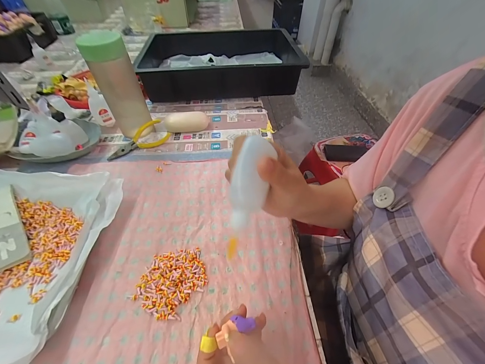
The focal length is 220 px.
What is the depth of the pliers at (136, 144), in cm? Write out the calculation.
Edges: (109, 161), (167, 131)
Real span across the line of sight: about 13.3 cm
Span in pixels = sqrt((167 - 109)^2 + (161 - 131)^2) = 65 px
Depth = focal length * real span / span in pixels = 220 * 13.3 / 65 = 45.0 cm
